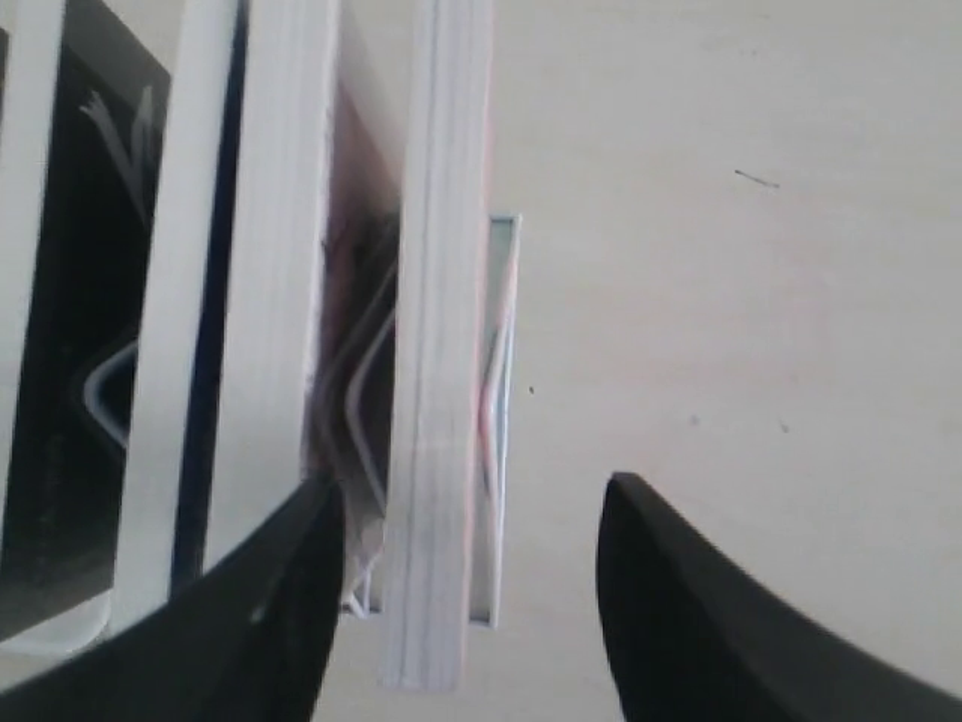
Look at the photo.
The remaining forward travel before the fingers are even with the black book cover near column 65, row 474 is 5.2 cm.
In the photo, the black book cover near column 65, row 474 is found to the left of the gripper.
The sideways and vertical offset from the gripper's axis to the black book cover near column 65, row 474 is 9.5 cm left and 2.1 cm down.
